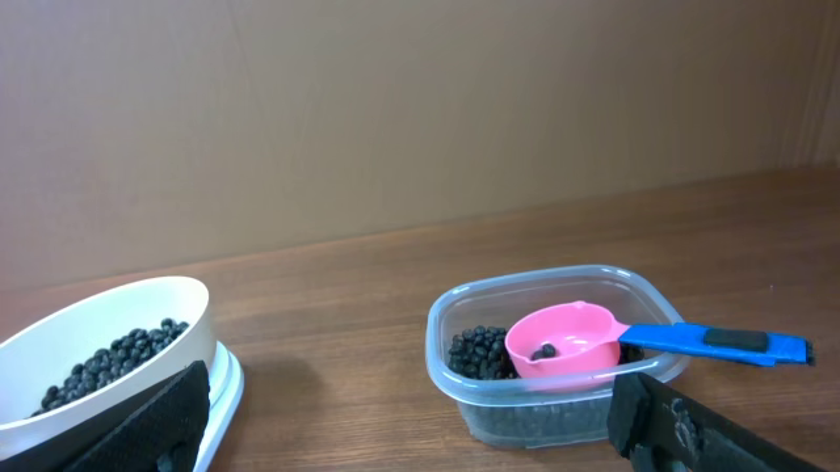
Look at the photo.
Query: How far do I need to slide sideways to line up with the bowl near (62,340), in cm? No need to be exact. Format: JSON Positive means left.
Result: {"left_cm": 30}
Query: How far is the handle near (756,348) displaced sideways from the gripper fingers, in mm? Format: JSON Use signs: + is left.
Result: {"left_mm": -167}
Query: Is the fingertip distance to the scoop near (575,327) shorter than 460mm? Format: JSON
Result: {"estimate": true}
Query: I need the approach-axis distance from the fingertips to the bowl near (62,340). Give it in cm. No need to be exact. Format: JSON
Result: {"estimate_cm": 22}
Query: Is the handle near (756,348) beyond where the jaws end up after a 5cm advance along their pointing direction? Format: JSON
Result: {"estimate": true}
